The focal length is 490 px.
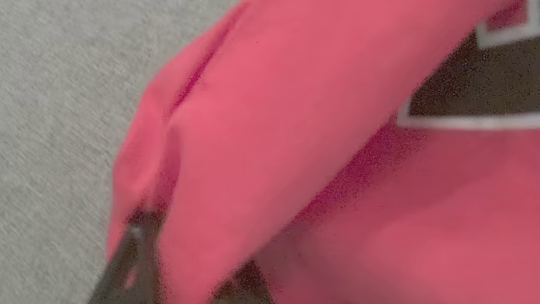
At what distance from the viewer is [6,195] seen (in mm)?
169

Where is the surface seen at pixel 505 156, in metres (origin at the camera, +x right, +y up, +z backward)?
(0.050, -0.001, -0.118)

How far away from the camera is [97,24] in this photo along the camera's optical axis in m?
0.183

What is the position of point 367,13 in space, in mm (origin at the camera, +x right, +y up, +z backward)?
(19, 28, -107)

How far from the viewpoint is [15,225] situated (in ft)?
0.537

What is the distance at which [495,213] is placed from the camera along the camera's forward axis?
11.1cm

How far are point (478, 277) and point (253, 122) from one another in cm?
5.2

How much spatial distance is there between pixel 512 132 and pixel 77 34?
14.8cm

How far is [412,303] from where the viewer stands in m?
0.102

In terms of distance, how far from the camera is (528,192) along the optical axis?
11.2cm

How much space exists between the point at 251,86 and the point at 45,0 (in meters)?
0.139

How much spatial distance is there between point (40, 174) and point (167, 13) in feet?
0.241

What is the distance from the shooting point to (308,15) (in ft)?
0.368

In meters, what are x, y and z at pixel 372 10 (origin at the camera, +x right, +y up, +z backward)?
(0.020, 0.028, -0.108)

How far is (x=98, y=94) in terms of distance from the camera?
0.557ft

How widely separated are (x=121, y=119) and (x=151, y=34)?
1.29 inches

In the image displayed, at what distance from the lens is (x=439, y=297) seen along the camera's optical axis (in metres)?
0.100
